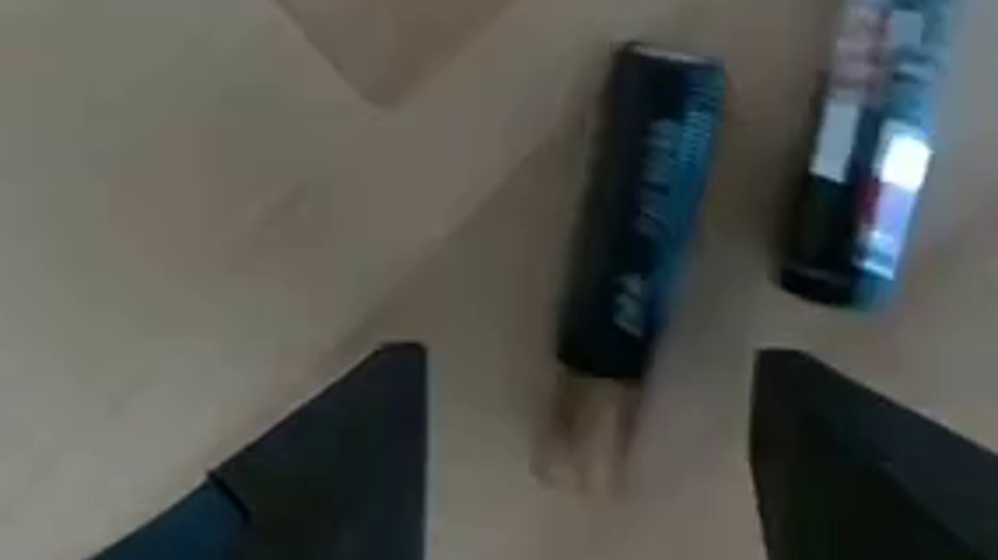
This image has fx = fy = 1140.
1. Width across the black Duracell battery at column 642, row 183, please. Measure in cm.
1
